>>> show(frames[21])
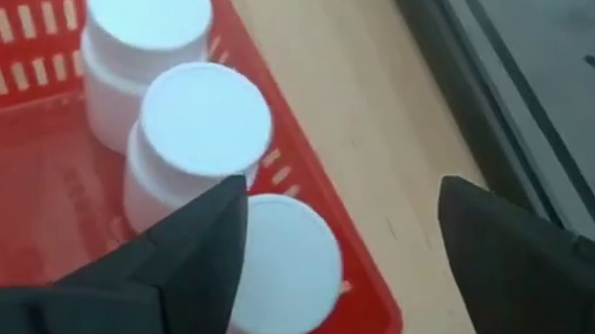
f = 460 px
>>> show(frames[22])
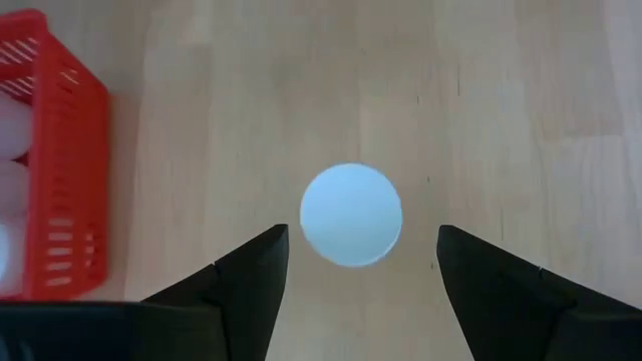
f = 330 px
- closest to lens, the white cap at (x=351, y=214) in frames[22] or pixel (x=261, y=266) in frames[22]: pixel (x=261, y=266) in frames[22]
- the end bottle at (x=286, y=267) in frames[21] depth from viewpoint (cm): 11.5
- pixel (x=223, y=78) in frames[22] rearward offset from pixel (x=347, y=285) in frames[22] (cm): 2.9
